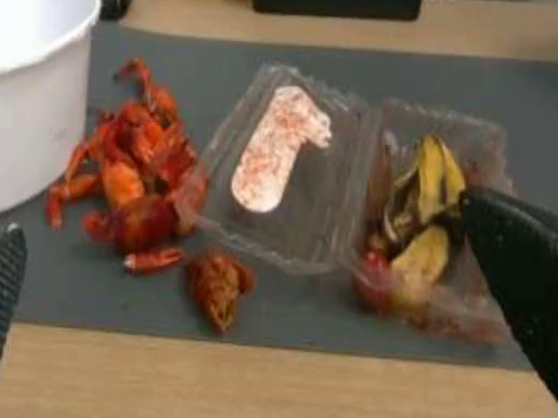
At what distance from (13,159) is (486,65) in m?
0.52

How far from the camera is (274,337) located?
0.990 feet

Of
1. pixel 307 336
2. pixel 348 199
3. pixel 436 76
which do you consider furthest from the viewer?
pixel 436 76

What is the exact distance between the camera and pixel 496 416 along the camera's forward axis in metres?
0.28

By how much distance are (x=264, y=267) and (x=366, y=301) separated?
0.209ft

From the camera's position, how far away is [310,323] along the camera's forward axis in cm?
31.2

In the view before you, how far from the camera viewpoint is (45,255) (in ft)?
1.06

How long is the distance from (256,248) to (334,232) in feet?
0.16

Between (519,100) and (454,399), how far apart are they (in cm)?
35.3

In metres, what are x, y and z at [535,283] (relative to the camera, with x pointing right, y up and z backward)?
(0.046, -0.010, -0.104)

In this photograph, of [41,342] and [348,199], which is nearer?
[41,342]

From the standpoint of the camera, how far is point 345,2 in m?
0.72

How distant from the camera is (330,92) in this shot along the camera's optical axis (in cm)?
47.0

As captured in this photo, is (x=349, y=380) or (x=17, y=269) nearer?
(x=17, y=269)

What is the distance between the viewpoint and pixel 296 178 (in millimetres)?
370

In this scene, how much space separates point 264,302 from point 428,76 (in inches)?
14.10

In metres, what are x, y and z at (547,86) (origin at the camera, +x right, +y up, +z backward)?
(0.280, 0.098, -0.602)

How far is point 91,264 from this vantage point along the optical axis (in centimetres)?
32.3

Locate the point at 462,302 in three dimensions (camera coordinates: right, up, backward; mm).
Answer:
(94, -36, -296)

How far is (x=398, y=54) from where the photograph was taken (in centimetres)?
64.1

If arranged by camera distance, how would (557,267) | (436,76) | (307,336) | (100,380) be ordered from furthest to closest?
(436,76), (307,336), (100,380), (557,267)

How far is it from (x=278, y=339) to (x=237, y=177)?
0.10 m

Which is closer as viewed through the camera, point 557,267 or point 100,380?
point 557,267
